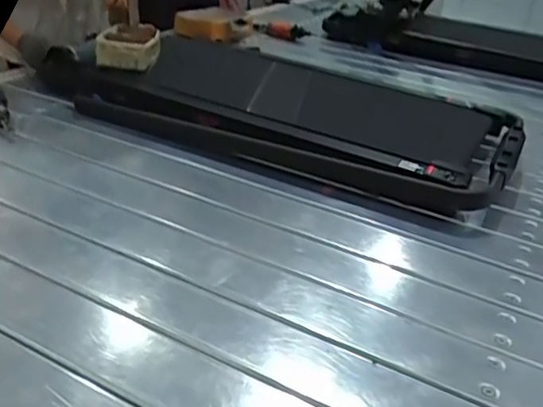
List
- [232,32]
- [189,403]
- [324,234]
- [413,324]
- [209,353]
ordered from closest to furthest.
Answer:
[189,403] < [209,353] < [413,324] < [324,234] < [232,32]

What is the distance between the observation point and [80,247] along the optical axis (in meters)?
0.849

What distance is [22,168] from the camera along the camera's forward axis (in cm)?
106.5

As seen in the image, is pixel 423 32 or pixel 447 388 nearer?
pixel 447 388

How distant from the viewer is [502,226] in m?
0.992

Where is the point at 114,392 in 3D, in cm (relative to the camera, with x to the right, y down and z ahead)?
(-17.0, 20.5, 60.7)

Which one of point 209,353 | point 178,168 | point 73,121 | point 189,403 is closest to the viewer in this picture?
point 189,403

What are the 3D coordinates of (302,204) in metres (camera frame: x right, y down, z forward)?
(0.056, 0.002, 1.010)

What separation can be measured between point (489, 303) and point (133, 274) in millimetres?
508

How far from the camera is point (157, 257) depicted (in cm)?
83.8

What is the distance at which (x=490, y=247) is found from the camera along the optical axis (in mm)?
929

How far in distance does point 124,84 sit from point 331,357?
0.938 meters

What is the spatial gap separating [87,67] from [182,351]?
95.1cm

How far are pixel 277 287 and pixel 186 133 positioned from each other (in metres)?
0.533

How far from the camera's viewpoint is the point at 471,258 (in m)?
0.892

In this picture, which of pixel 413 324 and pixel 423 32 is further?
pixel 423 32

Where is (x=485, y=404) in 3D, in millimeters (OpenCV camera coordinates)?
(240, 225, 628)

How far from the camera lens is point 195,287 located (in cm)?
76.8

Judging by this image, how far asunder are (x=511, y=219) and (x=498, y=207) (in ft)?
0.097

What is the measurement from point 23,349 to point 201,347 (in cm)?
20.3

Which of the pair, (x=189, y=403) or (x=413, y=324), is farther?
(x=413, y=324)

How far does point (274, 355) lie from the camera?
0.674 metres

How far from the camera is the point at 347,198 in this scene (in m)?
1.034
